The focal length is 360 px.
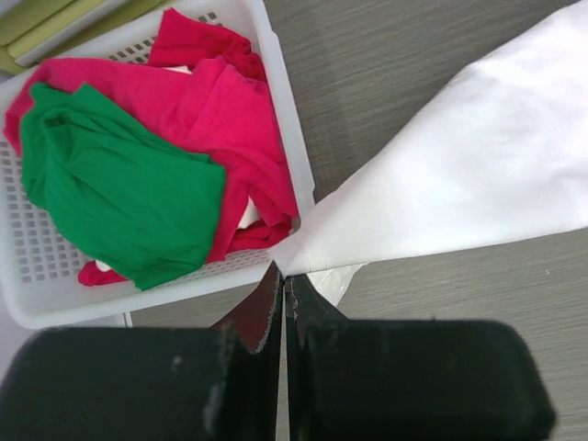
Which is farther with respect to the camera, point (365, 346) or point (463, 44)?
point (463, 44)

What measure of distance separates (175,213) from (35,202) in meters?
0.187

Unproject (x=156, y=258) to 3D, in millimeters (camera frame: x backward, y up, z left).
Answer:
(-376, -38, 145)

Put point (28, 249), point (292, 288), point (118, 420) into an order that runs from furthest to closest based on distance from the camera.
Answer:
point (28, 249), point (292, 288), point (118, 420)

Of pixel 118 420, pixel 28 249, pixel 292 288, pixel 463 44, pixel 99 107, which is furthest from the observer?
pixel 28 249

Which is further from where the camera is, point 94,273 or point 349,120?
point 94,273

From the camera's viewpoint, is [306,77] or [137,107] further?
[306,77]

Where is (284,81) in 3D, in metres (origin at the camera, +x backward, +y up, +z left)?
(-0.303, 0.119, 0.009)

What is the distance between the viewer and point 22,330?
1.251 feet

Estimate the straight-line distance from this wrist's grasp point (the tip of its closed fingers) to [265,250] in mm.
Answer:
212

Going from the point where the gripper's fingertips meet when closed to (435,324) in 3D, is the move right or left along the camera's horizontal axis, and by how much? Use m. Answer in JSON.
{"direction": "right", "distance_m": 0.017}

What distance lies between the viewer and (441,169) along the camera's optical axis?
0.275 meters

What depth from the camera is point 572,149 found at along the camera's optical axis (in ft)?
0.864

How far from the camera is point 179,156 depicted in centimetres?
32.2

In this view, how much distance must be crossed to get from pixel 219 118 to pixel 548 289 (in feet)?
1.150

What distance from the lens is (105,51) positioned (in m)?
0.354

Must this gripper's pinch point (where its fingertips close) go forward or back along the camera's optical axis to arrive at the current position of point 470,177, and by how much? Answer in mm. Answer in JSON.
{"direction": "forward", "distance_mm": 123}

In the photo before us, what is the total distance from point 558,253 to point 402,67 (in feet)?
0.789

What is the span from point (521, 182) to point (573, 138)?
50mm

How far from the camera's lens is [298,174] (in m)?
0.298

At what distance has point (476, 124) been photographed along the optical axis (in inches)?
10.71

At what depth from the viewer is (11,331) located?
1.226ft

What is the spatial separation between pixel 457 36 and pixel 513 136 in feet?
0.525

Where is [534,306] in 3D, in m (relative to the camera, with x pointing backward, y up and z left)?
(-0.345, -0.081, -0.232)

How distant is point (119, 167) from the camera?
33.3cm

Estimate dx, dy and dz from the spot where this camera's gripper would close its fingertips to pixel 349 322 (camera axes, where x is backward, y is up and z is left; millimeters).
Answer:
(115, 9, -9)

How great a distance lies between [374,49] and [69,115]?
31.3cm
